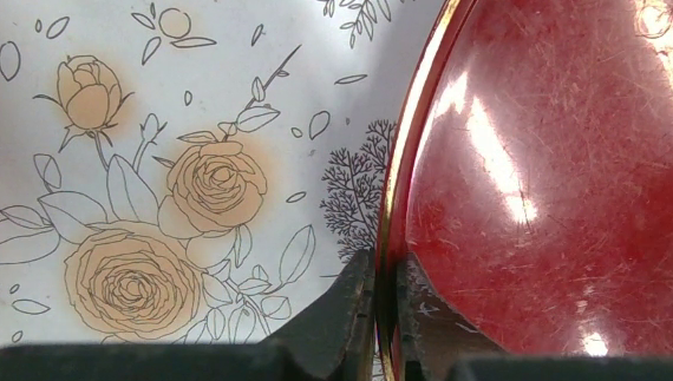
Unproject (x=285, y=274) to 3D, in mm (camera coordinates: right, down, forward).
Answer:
(-15, 26, 157)

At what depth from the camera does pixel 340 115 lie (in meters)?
0.141

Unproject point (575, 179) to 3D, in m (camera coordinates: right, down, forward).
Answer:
(0.070, -0.003, 0.142)

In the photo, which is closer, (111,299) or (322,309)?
(322,309)

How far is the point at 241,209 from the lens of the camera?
15.0 centimetres

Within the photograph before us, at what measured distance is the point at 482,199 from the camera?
0.468ft

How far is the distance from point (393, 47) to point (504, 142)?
4.0 cm

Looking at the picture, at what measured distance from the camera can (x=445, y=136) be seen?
0.137 metres

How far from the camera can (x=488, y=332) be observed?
155mm

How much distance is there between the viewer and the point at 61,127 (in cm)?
14.3

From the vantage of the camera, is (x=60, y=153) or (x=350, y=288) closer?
(x=350, y=288)

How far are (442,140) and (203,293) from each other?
0.279ft

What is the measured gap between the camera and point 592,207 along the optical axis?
14.4 centimetres

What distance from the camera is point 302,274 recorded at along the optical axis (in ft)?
0.513

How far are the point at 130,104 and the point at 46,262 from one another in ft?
0.179

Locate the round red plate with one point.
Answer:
(598,123)

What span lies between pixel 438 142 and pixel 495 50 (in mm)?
28
